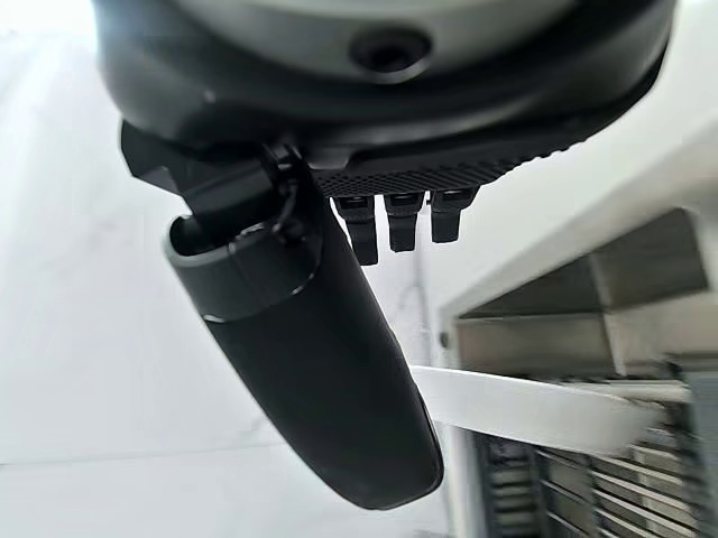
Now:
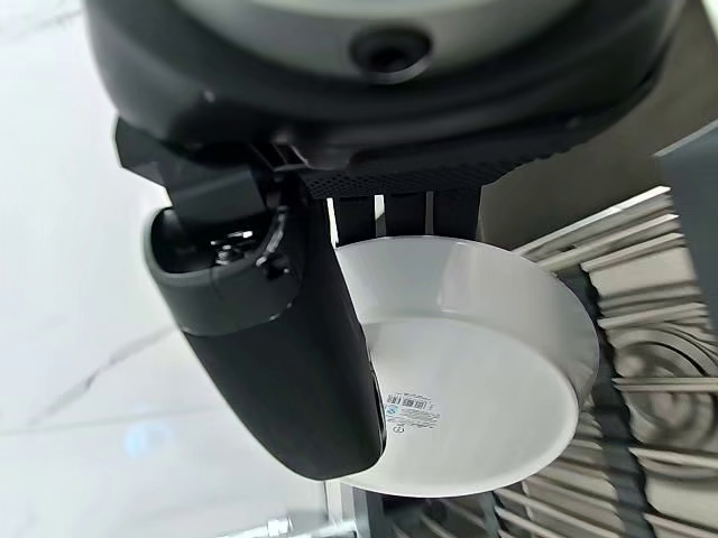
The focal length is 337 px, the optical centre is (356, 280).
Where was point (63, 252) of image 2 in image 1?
hidden
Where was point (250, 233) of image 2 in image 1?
moved
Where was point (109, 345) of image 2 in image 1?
hidden
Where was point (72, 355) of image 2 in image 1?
hidden
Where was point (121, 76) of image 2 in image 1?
on the gripper
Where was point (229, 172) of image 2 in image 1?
on the gripper
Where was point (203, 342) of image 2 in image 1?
on the gripper
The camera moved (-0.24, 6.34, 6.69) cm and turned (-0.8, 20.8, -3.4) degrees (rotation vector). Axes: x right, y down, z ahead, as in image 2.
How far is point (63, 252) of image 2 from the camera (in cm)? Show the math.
In image 1: hidden, so can't triangulate
Depth ≈ 40.5 cm
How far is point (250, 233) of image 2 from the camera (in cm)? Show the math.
In image 1: it moved, so can't triangulate
Depth ≈ 6.0 cm
